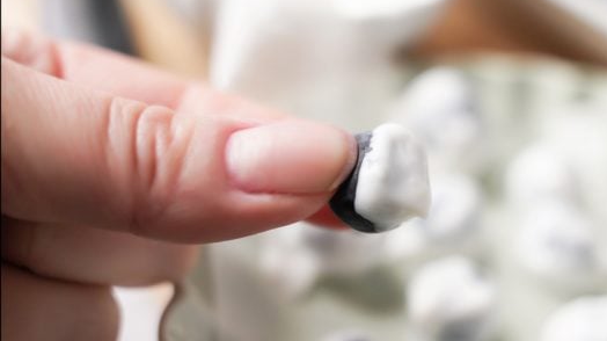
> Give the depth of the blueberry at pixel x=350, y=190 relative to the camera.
235 mm
